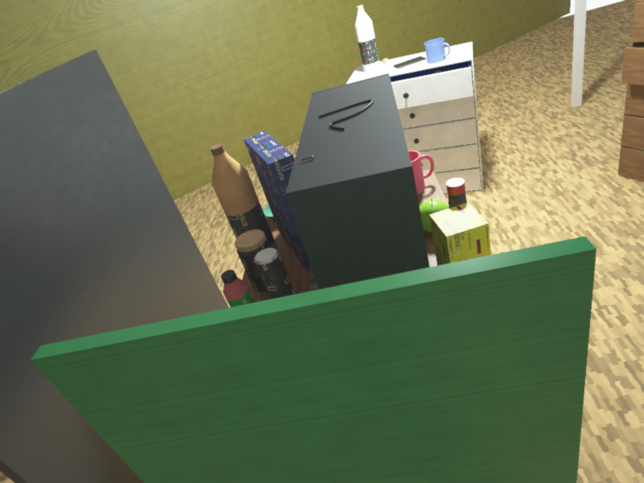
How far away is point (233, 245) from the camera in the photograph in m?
2.665

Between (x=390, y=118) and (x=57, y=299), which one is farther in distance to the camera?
(x=57, y=299)

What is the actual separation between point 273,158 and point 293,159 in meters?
0.043

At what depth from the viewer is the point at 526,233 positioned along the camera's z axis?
2.035m

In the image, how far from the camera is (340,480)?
0.590 meters

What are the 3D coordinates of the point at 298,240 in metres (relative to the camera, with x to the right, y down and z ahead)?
(-0.054, -0.003, 1.008)

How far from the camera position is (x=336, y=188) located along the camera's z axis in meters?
0.613

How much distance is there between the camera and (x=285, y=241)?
46.70 inches

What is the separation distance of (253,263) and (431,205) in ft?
1.371

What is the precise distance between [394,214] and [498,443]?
316 millimetres

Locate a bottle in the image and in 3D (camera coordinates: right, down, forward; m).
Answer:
(237, 196), at (-0.192, -0.104, 1.020)

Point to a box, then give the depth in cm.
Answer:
(274, 186), 94.5 cm

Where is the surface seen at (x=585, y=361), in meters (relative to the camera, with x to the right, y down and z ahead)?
(0.269, 0.122, 0.456)

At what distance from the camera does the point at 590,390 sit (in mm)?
1357

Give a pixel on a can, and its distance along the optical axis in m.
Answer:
(274, 273), 0.905 m

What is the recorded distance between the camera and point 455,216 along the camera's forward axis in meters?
0.712

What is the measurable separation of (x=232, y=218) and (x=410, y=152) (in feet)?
1.688

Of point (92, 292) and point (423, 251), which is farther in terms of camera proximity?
point (92, 292)

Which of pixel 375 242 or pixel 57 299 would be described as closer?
pixel 375 242

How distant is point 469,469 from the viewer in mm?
571
